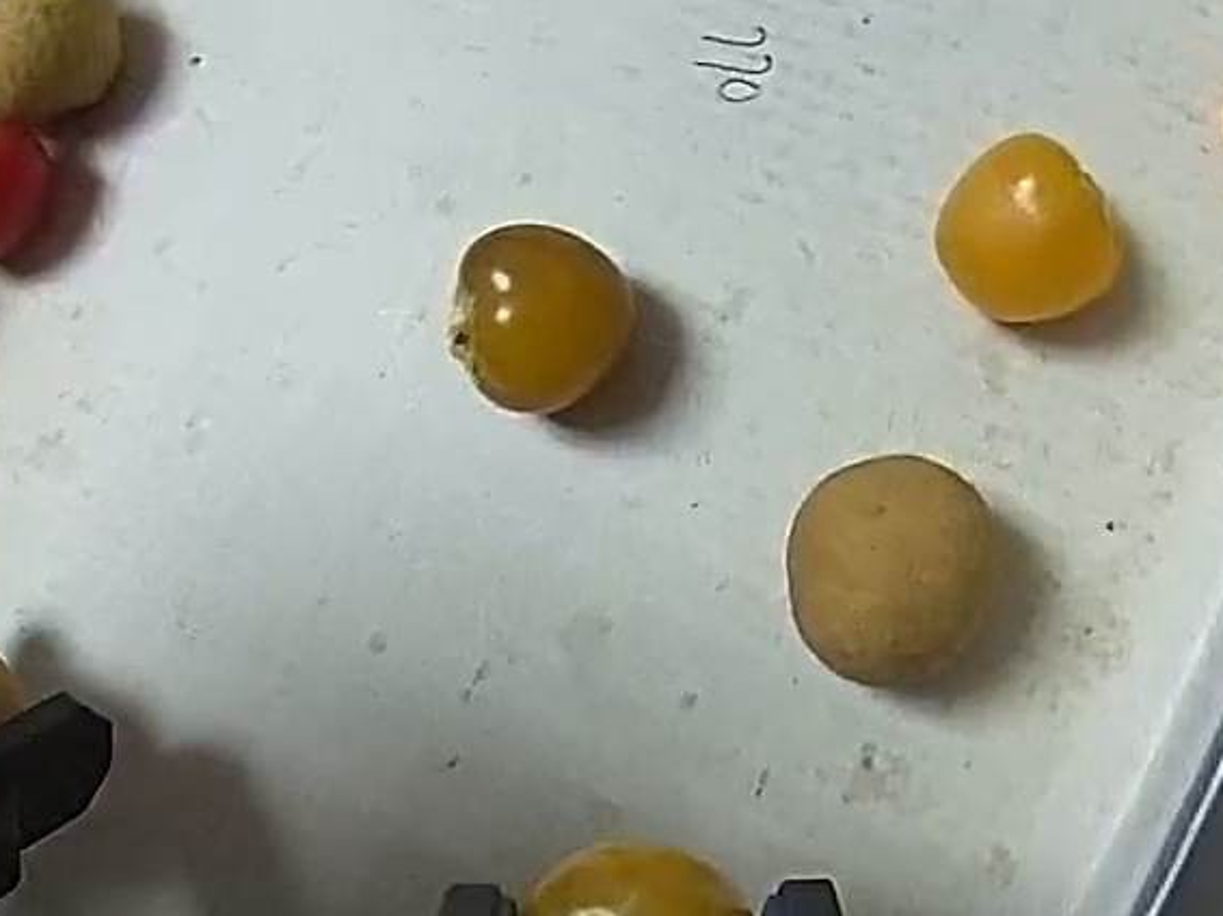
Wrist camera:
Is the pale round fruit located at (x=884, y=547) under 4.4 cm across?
yes
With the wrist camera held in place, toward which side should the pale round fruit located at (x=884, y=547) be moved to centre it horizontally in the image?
left
